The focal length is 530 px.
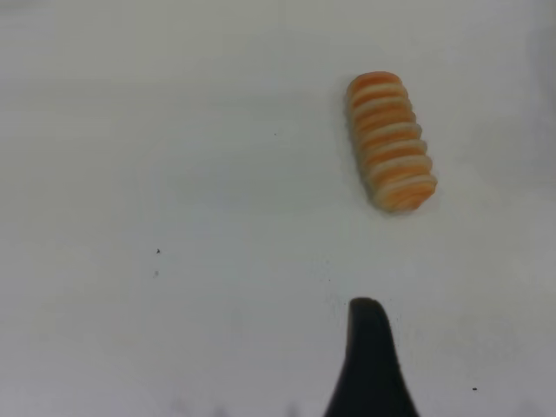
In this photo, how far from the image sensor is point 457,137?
1.791 feet

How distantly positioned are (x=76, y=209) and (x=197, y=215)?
0.361 feet

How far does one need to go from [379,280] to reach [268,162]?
0.514ft

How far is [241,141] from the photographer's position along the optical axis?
531 mm

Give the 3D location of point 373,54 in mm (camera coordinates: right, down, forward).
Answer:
(97, -174, 580)

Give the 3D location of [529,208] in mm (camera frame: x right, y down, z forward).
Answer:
(237, -7, 520)

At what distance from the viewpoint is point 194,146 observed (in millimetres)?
526

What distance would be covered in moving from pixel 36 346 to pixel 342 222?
0.286 m

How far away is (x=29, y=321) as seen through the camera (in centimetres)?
45.4

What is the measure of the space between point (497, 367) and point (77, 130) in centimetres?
44.4

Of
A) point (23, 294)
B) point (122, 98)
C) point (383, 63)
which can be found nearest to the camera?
point (23, 294)

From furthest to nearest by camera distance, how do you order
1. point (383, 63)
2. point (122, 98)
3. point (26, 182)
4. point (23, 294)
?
point (383, 63)
point (122, 98)
point (26, 182)
point (23, 294)

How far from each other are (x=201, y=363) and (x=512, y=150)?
0.368m

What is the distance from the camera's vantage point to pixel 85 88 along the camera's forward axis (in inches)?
21.40

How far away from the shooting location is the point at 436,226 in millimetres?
507

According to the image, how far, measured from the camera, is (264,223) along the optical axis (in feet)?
1.636

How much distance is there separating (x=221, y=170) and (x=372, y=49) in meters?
0.218

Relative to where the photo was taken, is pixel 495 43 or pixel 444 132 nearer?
pixel 444 132

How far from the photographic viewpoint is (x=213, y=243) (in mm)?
488

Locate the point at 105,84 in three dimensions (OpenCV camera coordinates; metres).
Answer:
(-0.182, -0.133, 0.547)

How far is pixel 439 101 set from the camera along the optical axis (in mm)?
562

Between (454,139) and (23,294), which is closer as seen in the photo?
(23,294)

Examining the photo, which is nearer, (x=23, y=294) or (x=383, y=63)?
(x=23, y=294)
